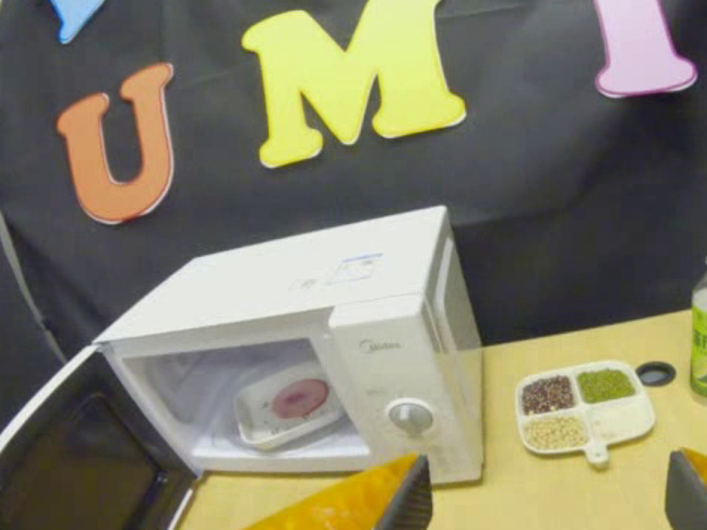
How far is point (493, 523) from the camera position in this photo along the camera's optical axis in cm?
39.3

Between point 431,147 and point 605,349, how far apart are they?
43.6 centimetres

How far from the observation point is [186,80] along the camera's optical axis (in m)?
0.744

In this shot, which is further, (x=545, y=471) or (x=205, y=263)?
(x=205, y=263)

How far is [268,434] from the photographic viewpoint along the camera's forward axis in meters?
0.578

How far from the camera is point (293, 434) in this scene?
555 mm

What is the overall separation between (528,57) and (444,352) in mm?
518

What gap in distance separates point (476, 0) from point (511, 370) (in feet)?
2.116

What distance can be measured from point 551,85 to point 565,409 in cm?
52.8

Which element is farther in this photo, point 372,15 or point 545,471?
point 372,15

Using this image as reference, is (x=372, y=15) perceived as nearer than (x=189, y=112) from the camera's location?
Yes

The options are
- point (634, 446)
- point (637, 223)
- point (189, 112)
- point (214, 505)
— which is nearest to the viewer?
point (634, 446)

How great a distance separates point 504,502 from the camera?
1.352 feet

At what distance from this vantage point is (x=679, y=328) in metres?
0.572

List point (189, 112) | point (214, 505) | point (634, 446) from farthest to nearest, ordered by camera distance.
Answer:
point (189, 112) → point (214, 505) → point (634, 446)

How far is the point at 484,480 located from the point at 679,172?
596 millimetres

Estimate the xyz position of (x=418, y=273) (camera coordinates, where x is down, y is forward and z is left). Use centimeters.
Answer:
(0.9, 43.1, -5.9)

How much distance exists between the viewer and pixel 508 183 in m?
0.687

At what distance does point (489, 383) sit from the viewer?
62.4 centimetres

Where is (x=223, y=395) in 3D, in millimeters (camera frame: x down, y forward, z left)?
(217, 690, 215)

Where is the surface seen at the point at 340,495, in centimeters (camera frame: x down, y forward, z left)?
(7.1, 11.9, 0.9)

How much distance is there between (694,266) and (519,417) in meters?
0.450

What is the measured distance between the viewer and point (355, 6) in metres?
0.669
